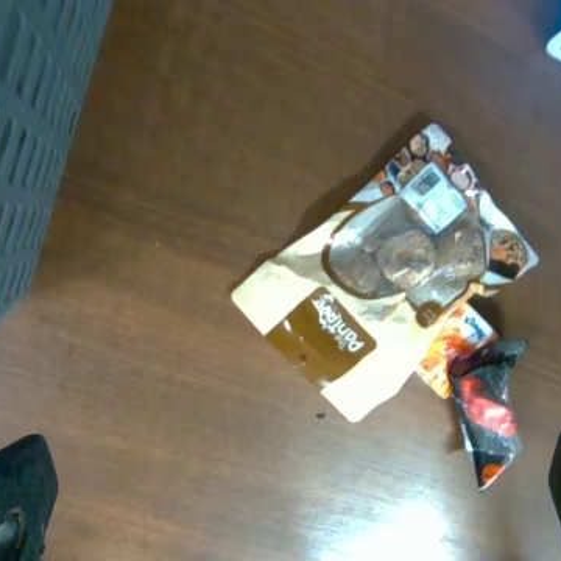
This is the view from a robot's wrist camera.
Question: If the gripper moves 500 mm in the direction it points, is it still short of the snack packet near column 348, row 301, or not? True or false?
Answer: false

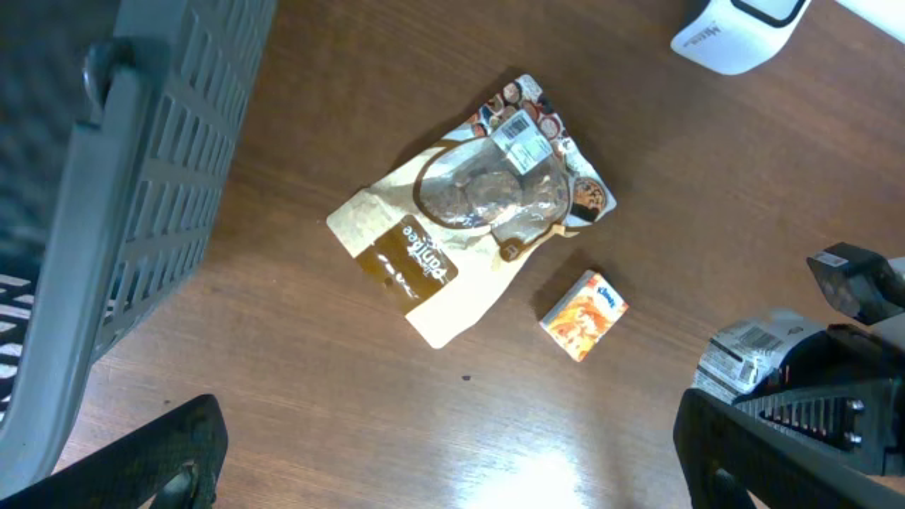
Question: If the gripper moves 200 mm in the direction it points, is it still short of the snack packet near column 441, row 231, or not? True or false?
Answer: true

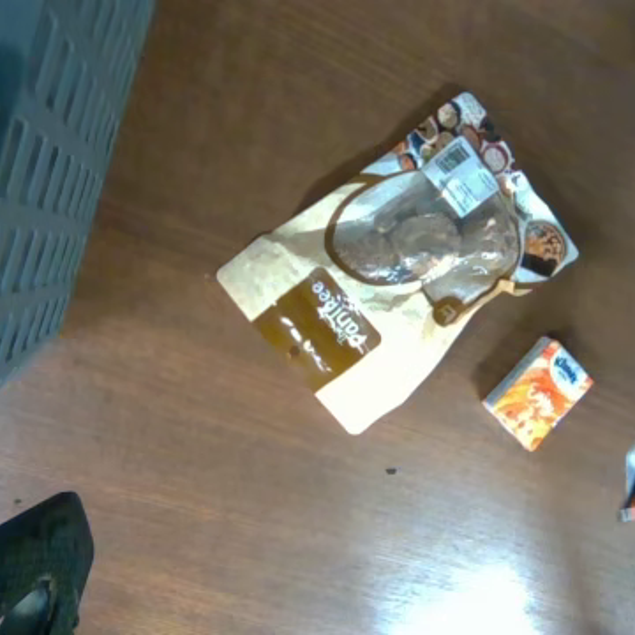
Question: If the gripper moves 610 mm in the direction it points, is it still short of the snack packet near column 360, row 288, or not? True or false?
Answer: false

